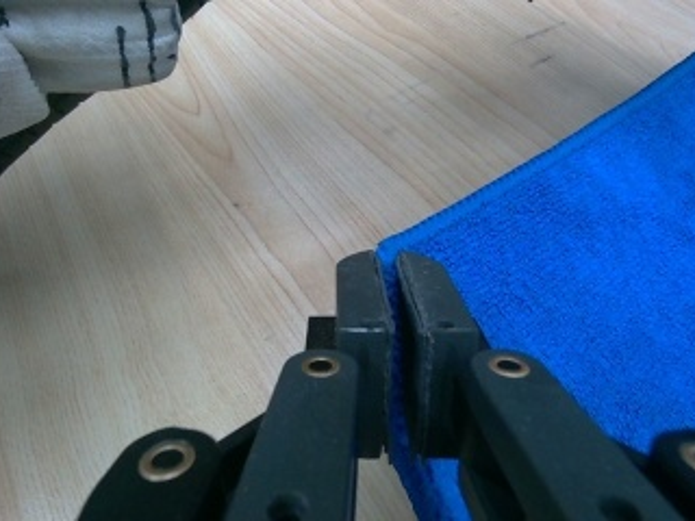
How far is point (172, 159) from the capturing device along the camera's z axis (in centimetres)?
22.1

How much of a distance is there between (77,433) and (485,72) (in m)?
0.246

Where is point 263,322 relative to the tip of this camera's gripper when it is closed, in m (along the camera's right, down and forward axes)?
(-0.039, 0.014, 0.060)

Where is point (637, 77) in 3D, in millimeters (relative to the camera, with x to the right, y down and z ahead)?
(151, -96, 246)

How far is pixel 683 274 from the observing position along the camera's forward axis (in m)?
0.167

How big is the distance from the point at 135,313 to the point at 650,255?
0.618ft

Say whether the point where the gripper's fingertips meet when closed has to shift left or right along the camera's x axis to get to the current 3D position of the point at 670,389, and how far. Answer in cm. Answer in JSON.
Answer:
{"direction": "right", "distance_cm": 8.9}

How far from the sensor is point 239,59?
26.4 centimetres

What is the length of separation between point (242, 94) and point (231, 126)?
0.026 m

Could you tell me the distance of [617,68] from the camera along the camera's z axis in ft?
0.821

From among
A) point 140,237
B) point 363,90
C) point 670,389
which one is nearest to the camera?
point 670,389

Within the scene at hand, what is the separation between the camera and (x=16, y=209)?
0.676 ft

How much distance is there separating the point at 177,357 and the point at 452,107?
0.568ft

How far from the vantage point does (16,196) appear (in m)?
0.210

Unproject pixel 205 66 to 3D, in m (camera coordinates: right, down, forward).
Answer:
(-0.079, -0.108, 0.261)

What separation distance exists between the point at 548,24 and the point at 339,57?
0.410ft

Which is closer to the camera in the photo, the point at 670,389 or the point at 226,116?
the point at 670,389

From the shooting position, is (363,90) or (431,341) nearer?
(431,341)

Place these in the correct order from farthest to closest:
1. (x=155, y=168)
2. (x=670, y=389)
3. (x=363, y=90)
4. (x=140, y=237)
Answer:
(x=363, y=90)
(x=155, y=168)
(x=140, y=237)
(x=670, y=389)

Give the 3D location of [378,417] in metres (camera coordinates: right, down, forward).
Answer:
(0.005, 0.027, 0.079)

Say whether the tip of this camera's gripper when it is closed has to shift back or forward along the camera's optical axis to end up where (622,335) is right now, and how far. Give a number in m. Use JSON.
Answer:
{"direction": "forward", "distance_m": 0.037}

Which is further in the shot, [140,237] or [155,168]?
[155,168]

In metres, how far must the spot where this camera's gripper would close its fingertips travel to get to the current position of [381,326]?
0.034

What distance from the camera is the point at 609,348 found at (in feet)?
0.475

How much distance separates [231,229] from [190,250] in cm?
1.9

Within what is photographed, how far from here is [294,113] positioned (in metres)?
0.237

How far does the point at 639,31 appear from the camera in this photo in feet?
0.882
